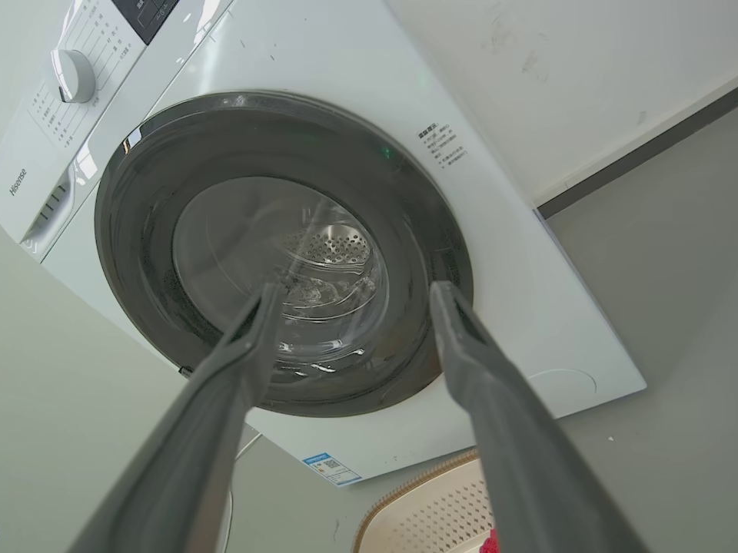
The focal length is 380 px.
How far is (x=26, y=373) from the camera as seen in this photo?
935 mm

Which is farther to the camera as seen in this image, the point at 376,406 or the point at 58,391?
the point at 58,391

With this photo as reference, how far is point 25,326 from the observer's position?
0.987 m

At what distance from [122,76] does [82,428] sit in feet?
3.324

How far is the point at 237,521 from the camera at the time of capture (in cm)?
101.0

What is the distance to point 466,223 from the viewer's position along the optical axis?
435mm

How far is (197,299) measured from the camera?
57.2cm

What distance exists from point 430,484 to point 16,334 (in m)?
1.125

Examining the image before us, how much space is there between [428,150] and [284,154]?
0.486 ft

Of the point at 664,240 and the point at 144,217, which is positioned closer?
the point at 144,217

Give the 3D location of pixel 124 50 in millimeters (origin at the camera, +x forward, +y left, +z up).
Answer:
(384, 261, 243)

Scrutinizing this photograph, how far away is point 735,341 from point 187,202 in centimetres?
77.7

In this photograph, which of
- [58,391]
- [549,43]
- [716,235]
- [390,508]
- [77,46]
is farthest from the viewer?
[58,391]

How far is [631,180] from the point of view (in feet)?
3.077

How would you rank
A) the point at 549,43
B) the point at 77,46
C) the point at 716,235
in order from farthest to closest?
the point at 549,43, the point at 716,235, the point at 77,46

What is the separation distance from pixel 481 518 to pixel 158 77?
71.6cm

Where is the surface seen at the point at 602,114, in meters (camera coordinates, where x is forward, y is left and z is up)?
(0.895, -0.540, 0.376)

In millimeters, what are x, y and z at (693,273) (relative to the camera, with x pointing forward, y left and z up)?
(667, -557, 6)

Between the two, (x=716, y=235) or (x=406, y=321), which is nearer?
(x=406, y=321)

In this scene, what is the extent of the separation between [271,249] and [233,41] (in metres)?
0.261

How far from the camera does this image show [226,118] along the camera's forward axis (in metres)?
0.358

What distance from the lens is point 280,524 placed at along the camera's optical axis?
90.9 cm

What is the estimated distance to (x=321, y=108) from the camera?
345 millimetres
